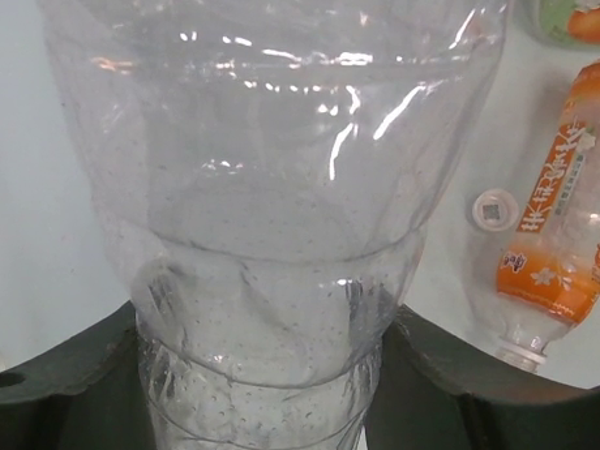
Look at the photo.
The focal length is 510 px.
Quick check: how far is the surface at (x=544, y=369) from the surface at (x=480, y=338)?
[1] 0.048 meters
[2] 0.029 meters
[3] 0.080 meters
1
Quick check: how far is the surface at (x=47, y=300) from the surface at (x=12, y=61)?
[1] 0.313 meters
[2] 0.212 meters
2
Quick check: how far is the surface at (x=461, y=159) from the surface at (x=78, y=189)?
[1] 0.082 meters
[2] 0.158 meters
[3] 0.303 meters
3
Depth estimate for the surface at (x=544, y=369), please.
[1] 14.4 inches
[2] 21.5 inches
1
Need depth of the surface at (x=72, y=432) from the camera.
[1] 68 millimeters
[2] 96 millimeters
1
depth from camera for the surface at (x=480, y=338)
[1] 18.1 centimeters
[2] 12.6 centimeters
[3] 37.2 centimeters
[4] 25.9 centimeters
3
